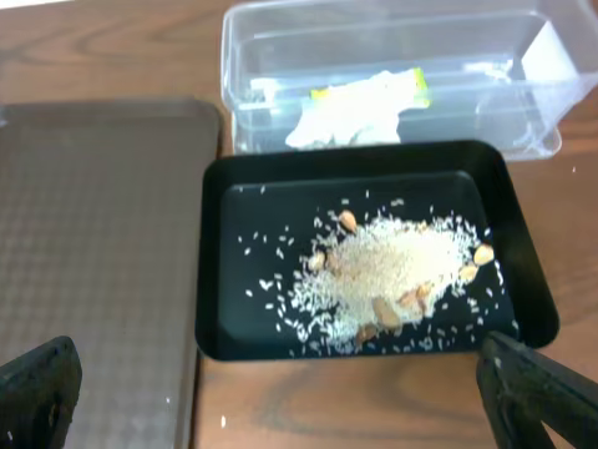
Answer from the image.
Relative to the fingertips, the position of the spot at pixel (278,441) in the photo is lower.
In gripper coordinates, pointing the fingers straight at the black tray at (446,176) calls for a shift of 17 cm to the right and 5 cm down.
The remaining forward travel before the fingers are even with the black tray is 31 cm.
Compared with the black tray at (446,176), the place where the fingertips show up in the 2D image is lower.
